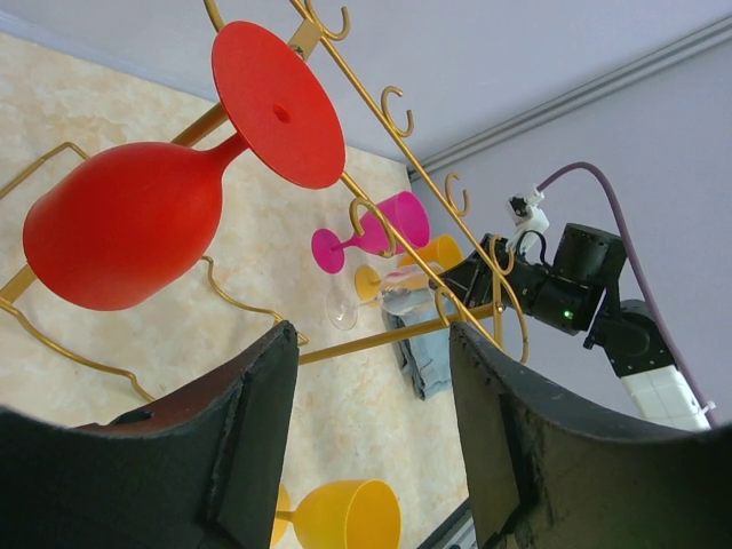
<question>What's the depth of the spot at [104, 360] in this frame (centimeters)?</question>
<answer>Close to 42.2cm.</answer>
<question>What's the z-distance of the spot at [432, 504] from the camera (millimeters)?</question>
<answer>That's 767mm.</answer>
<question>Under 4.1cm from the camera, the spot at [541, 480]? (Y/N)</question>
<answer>N</answer>
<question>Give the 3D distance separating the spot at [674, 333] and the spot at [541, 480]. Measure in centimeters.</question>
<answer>Estimated: 85.1cm.</answer>
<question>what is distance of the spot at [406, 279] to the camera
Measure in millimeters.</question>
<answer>About 635mm.</answer>
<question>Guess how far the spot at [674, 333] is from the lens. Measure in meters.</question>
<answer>The depth is 0.758m.</answer>
